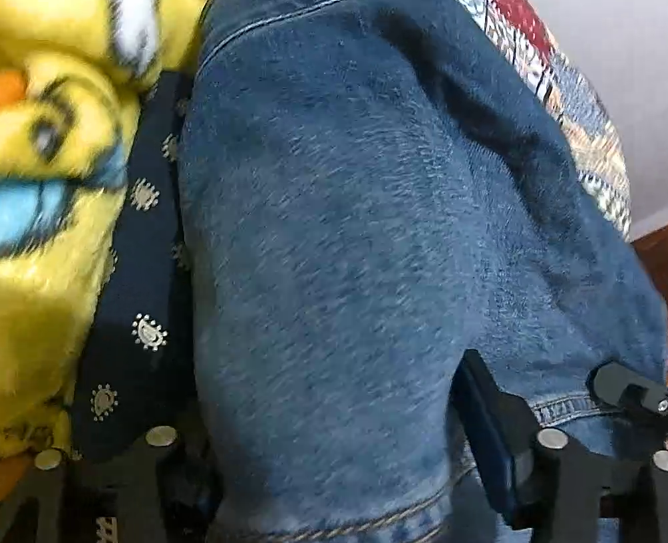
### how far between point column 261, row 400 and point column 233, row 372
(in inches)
0.3 inches

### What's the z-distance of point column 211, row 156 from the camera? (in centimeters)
10.1 centimeters

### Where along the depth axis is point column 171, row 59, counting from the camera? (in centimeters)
13.4 centimeters

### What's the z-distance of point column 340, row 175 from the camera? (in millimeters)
89 millimeters

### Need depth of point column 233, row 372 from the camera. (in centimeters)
7.8 centimeters

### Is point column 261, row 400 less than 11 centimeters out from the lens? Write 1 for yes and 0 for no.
1

